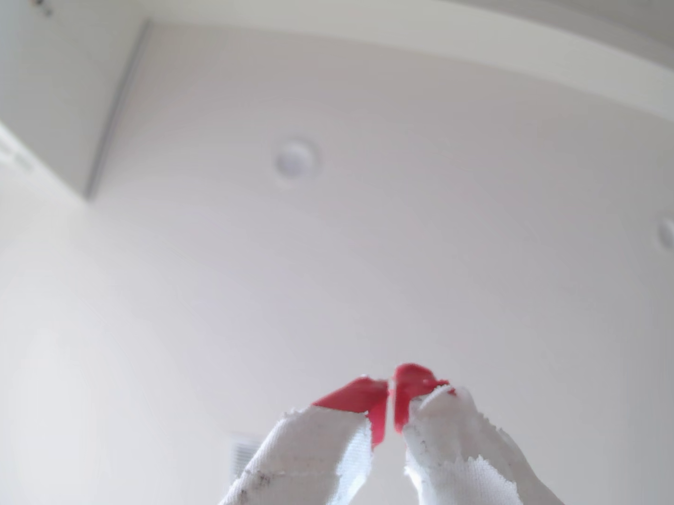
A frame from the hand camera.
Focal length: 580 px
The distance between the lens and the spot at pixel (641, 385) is 82.0 cm.
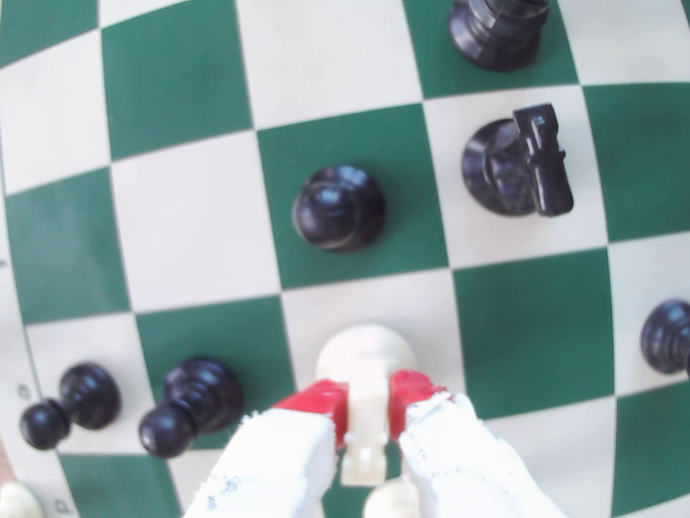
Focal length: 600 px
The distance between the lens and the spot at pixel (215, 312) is 13.3 cm.
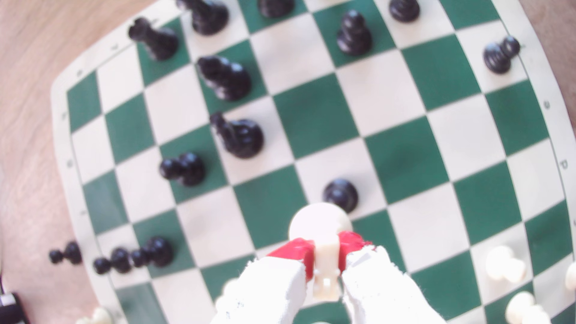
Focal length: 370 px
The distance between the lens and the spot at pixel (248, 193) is 19.8 cm.
